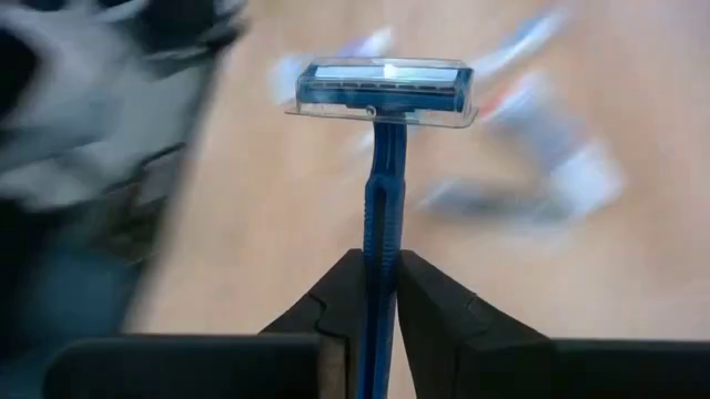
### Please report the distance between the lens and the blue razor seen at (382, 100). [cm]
From the viewpoint of this photo, the blue razor seen at (382, 100) is 8.2 centimeters away.

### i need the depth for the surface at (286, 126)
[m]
In camera coordinates, the surface at (286, 126) has a depth of 0.303 meters.

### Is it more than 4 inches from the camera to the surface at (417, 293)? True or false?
False.

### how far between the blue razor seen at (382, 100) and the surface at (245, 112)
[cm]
The real-world distance between the blue razor seen at (382, 100) and the surface at (245, 112) is approximately 27.3 centimeters.

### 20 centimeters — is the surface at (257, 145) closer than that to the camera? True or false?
False.

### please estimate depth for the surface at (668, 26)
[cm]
From where the picture was taken, the surface at (668, 26) is about 24.7 centimeters away.

